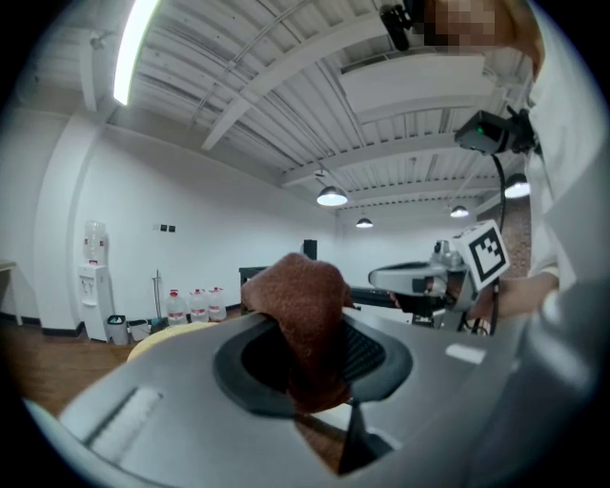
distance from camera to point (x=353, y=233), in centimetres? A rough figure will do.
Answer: around 551cm
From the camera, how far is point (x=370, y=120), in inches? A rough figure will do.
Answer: around 59in
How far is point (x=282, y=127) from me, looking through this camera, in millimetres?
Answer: around 1794mm
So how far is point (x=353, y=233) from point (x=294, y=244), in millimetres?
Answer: around 2842mm
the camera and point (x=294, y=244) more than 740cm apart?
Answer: no
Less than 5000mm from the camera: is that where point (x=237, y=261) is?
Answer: yes
